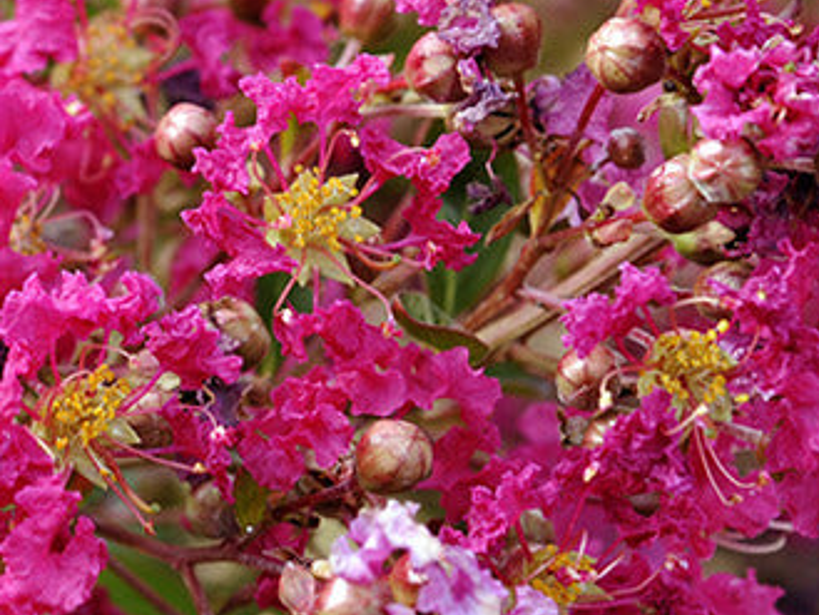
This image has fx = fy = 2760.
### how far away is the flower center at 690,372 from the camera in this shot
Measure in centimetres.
27.2 cm

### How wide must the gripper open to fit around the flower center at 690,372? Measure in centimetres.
1.0 cm

